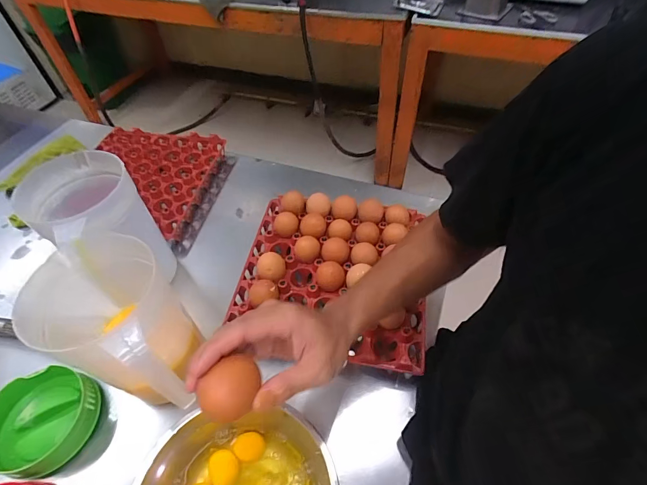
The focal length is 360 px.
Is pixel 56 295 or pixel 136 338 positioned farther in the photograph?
pixel 56 295

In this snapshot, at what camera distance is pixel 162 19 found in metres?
1.694

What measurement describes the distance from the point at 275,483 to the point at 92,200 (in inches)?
19.22

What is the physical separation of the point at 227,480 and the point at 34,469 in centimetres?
23.2

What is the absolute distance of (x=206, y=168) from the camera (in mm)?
742

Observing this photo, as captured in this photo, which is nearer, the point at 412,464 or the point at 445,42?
the point at 412,464

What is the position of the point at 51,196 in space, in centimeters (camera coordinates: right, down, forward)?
(-37.1, -6.3, 48.7)

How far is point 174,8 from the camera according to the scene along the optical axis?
5.340 ft

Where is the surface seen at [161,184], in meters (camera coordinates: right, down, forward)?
(-0.319, -0.115, 0.706)

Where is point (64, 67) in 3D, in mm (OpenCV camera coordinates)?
(-1621, -1094, 2241)

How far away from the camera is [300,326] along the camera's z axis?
0.926ft

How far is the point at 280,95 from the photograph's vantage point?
7.947 feet

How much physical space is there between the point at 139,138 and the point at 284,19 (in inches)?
41.89

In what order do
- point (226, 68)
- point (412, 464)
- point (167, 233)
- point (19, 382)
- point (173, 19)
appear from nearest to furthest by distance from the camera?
1. point (412, 464)
2. point (19, 382)
3. point (167, 233)
4. point (173, 19)
5. point (226, 68)

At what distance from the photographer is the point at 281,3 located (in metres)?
1.484

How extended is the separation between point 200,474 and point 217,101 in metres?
2.551

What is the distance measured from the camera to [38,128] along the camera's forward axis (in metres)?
1.020

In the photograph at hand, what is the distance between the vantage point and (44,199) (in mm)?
480

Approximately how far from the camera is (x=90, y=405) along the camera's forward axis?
1.541 ft

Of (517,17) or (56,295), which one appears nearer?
(56,295)

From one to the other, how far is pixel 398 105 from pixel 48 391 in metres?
1.581

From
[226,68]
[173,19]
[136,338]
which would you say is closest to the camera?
[136,338]

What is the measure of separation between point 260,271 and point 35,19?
2.400m
